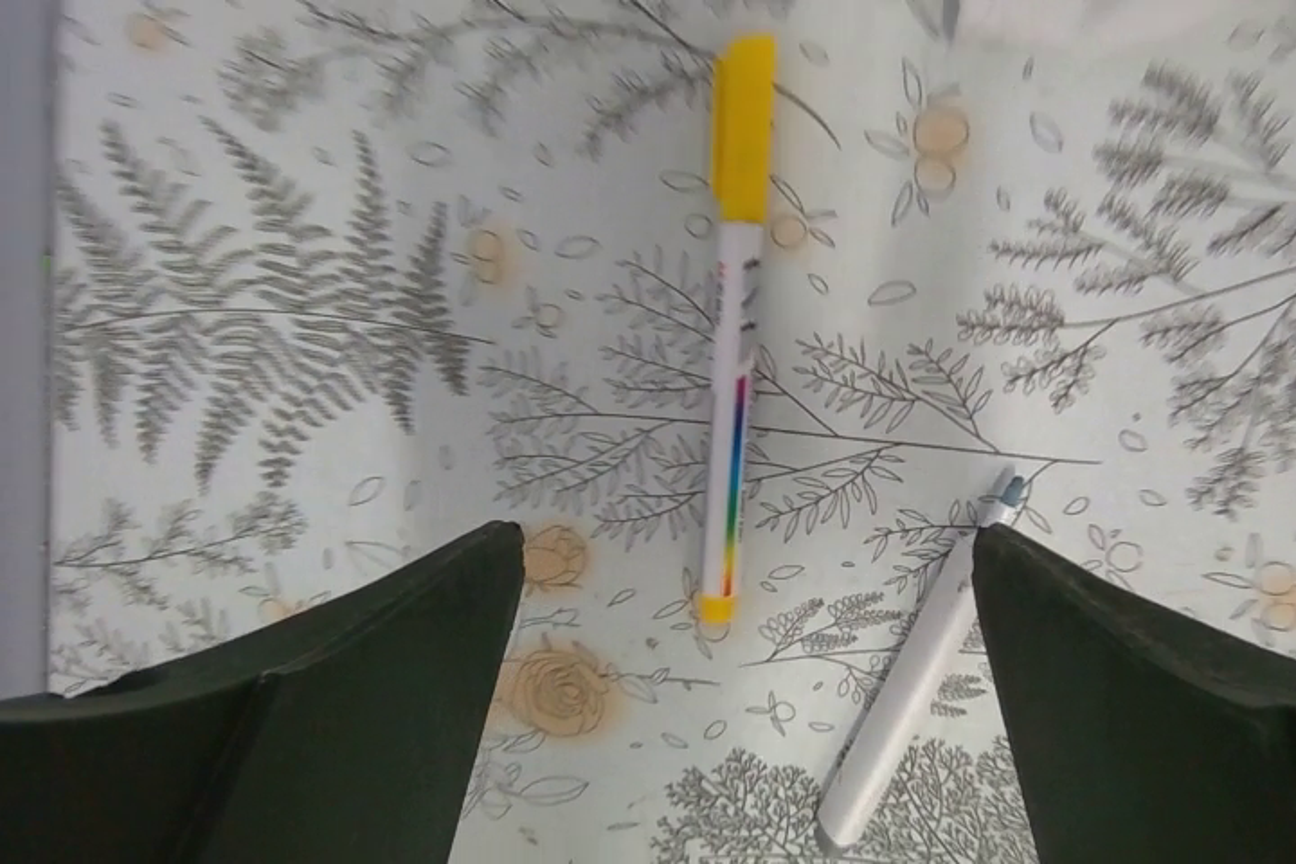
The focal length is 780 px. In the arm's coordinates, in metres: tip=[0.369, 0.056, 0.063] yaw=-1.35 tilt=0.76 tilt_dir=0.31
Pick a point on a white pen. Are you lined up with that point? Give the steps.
White pen: pixel (944, 621)
Spot straight below the gripper: (767, 491)
Gap right in the image ~ 0.046 m
Gap up in the image ~ -0.033 m
Image right, in the arm's axes = (cos(yaw), sin(yaw)) = (cos(-1.35), sin(-1.35)) = (0.219, -0.976)
Image up, in the arm's axes = (-sin(yaw), cos(yaw)) = (0.976, 0.219)
Move = gap right * image right + gap up * image up = 0.046 * (0.219, -0.976) + (-0.033) * (0.976, 0.219) = (-0.022, -0.052) m
New position = tip + move = (0.369, 0.056) + (-0.022, -0.052) = (0.347, 0.004) m
Length of the move = sqrt((-0.022)**2 + (-0.052)**2) = 0.056 m
Lined up (within 0.02 m)? 0.056 >= 0.02, so no
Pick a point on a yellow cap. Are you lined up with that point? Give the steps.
Yellow cap: pixel (747, 63)
Spot straight below the gripper: (767, 491)
Gap right in the image ~ -0.005 m
Gap up in the image ~ 0.103 m
Image right, in the arm's axes = (cos(yaw), sin(yaw)) = (cos(-1.35), sin(-1.35)) = (0.219, -0.976)
Image up, in the arm's axes = (-sin(yaw), cos(yaw)) = (0.976, 0.219)
Move = gap right * image right + gap up * image up = -0.005 * (0.219, -0.976) + 0.103 * (0.976, 0.219) = (0.099, 0.027) m
New position = tip + move = (0.369, 0.056) + (0.099, 0.027) = (0.468, 0.083) m
Length of the move = sqrt(0.099**2 + 0.027**2) = 0.103 m
Lined up (within 0.02 m)? 0.103 >= 0.02, so no
